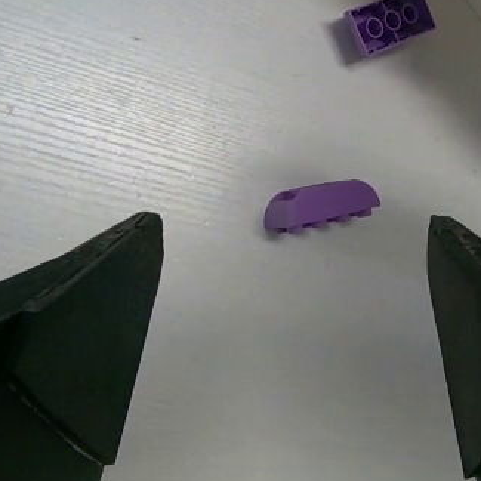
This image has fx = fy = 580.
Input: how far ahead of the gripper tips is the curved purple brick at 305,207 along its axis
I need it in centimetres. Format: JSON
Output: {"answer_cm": 10.3}
